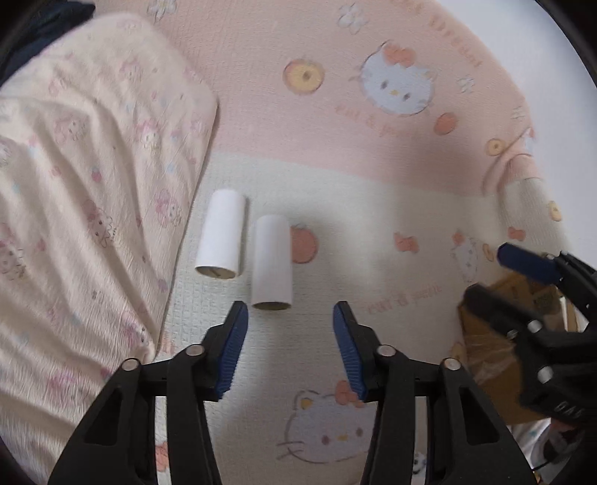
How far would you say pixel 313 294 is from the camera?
277mm

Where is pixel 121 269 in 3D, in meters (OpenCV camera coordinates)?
(-0.156, 0.018, 0.163)

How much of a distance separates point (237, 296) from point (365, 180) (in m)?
0.31

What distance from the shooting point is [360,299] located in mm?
287

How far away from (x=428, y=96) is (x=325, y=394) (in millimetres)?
543

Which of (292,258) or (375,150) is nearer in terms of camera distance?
(292,258)

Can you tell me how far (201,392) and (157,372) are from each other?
0.02m

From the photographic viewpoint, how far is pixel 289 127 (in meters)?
0.36

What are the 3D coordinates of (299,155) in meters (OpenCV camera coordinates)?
(0.007, -0.166, 0.386)

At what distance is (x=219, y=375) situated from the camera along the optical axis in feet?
0.23

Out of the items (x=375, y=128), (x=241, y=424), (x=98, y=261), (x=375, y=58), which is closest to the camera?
(x=98, y=261)

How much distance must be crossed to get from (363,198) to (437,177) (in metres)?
0.25

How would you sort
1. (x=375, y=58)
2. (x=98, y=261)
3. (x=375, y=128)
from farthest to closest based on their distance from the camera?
(x=375, y=128)
(x=375, y=58)
(x=98, y=261)

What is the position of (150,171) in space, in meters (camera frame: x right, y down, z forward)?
(-0.164, -0.088, 0.212)

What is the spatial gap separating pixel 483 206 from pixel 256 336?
66.4cm

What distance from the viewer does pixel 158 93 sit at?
207 millimetres

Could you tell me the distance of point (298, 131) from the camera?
0.37 metres

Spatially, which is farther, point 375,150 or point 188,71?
point 375,150

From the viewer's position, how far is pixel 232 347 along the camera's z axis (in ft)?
0.29

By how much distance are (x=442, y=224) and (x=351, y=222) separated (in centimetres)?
23.3

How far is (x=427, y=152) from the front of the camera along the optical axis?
42.8 cm

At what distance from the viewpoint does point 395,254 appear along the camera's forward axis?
1.111 ft
